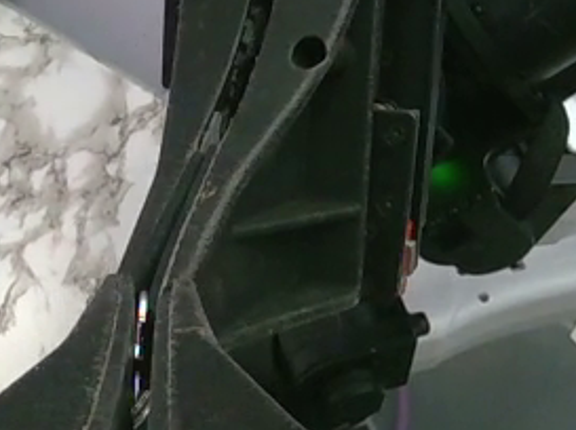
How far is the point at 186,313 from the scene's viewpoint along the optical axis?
124 millimetres

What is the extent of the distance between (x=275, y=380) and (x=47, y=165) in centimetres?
22.8

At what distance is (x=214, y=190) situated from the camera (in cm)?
16.8

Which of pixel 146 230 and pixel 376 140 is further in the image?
pixel 376 140

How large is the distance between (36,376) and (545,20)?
218 millimetres

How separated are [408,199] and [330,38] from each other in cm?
4.9

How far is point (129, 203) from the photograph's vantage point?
600 millimetres

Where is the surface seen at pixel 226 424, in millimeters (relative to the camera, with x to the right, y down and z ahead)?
(-6, 21, 83)

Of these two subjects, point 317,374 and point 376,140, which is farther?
point 317,374

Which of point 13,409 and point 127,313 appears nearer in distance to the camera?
point 13,409

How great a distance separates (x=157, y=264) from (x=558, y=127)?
8.17 inches

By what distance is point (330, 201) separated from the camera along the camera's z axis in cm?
21.1

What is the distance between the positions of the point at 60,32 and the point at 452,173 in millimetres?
494

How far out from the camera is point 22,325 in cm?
48.5

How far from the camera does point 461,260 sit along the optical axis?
1.126 ft

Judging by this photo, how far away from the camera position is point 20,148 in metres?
0.568

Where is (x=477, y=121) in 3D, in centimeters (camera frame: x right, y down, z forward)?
(6.9, -3.5, 31.5)

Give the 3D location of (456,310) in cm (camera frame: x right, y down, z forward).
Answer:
(8.8, 5.1, 45.6)

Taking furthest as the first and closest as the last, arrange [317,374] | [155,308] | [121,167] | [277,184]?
[121,167] > [317,374] > [277,184] > [155,308]

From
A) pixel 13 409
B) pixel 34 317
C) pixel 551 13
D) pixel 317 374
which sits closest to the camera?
pixel 13 409

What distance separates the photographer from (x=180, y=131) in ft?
0.595

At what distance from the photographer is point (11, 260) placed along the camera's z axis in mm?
508

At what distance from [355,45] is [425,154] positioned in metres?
0.035
